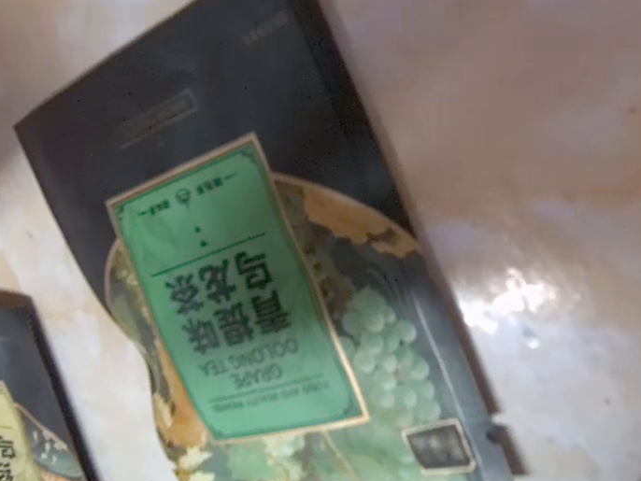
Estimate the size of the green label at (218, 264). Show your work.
Physical size ≈ 5.3 cm
Opposite edges: (180, 169), (284, 431)
Size in the image = √((284 − 180)² + (431 − 169)²) = 282 px
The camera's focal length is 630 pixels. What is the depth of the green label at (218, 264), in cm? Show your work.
Depth = focal length × physical size ÷ size in the image = 630 × 5.3 ÷ 282 = 11.8 cm
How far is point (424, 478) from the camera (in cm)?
11.5
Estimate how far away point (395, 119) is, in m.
0.095
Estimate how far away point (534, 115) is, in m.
0.085
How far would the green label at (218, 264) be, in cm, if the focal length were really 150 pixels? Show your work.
Depth = focal length × physical size ÷ size in the image = 150 × 5.3 ÷ 282 = 2.8 cm
